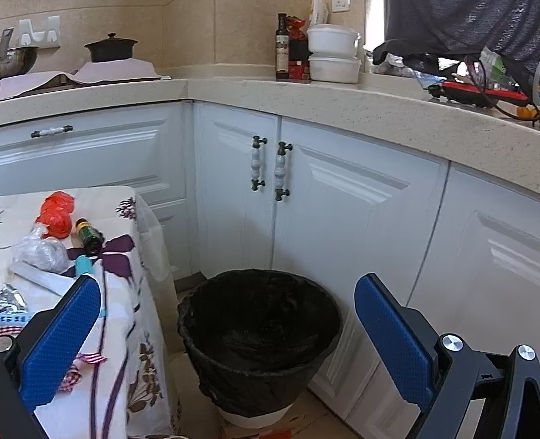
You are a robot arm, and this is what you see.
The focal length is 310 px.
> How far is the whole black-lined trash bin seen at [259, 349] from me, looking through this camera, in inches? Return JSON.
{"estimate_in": 23.2}
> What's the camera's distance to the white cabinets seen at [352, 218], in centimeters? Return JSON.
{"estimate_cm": 49.7}
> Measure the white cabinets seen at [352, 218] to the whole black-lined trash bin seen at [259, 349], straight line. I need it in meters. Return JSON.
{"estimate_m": 0.317}
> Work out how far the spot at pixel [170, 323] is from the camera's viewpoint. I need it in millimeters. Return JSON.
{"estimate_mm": 677}
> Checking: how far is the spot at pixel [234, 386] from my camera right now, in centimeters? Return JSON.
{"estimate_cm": 40.1}
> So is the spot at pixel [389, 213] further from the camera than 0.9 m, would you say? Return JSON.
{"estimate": false}
